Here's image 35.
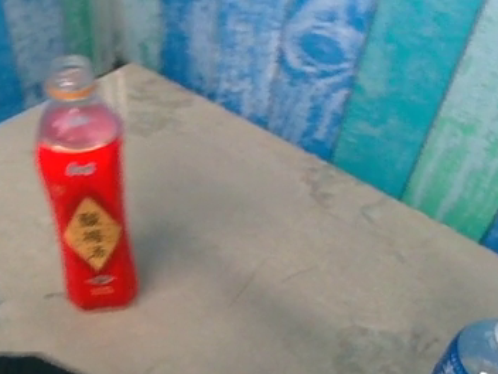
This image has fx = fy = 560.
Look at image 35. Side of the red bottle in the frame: left.
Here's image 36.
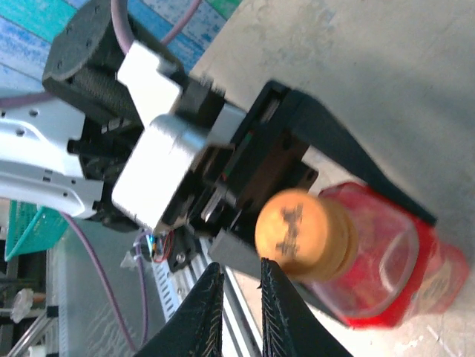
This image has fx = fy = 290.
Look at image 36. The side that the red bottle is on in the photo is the right.
